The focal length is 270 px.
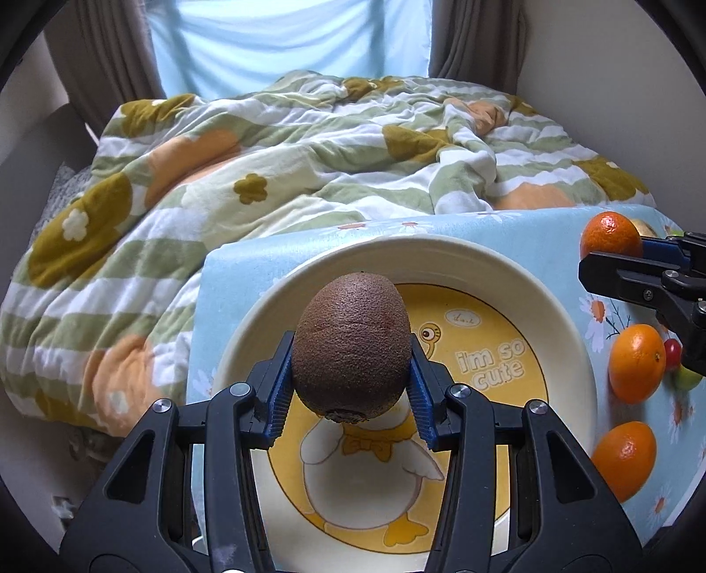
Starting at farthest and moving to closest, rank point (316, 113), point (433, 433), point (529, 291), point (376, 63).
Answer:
point (376, 63) > point (316, 113) > point (529, 291) > point (433, 433)

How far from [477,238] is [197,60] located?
1385 mm

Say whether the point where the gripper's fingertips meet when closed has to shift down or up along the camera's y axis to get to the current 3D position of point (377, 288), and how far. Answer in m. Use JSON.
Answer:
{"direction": "up", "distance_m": 0.027}

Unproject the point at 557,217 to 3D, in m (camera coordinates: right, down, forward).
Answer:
(0.208, -0.053, 0.213)

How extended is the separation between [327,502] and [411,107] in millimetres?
902

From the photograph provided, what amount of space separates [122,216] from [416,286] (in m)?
0.613

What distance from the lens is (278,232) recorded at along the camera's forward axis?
0.445m

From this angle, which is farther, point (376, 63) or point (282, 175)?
point (376, 63)

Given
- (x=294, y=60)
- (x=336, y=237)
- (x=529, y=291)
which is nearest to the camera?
(x=529, y=291)

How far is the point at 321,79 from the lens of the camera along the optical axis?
82.3 cm

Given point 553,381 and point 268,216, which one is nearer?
point 553,381

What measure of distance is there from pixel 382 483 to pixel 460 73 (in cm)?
149.7

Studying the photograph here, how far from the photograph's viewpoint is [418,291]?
0.165 metres

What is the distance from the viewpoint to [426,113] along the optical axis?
27.08 inches

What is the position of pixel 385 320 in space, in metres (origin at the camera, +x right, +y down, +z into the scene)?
(0.013, 0.019, 0.098)

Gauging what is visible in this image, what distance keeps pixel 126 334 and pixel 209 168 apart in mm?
383

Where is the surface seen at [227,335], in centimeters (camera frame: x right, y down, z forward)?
(-8.0, 4.3, 16.1)

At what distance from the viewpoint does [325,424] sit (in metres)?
0.124

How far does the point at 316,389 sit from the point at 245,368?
53 millimetres

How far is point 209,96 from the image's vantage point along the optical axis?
3.224 ft

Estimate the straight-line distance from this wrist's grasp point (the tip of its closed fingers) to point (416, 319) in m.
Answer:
0.047

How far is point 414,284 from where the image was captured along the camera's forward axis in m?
0.167

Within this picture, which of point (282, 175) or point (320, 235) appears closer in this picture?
point (320, 235)

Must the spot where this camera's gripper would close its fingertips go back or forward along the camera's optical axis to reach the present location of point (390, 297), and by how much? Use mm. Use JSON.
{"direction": "back", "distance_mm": 22}

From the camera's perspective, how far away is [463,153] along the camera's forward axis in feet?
1.441

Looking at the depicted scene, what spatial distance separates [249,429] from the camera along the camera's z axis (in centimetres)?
6.3

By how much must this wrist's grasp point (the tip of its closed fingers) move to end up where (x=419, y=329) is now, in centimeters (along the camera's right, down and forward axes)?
(4.0, 0.0, 2.2)
